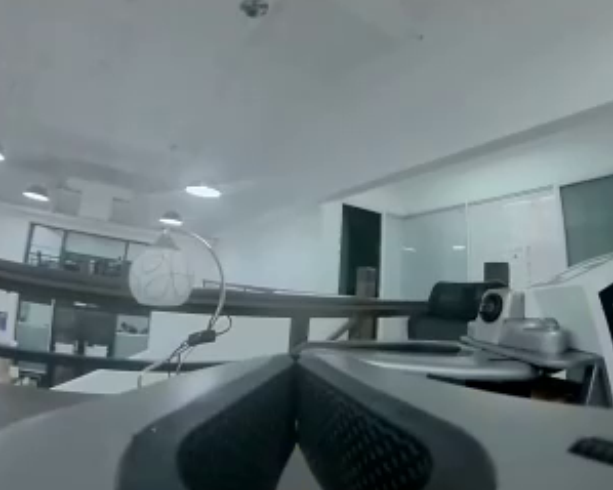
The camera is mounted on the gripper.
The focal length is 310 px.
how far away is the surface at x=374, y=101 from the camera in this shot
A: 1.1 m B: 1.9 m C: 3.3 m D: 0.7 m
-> C
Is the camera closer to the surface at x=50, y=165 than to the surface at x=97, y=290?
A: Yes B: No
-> B
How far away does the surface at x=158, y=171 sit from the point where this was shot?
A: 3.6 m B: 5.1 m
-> B
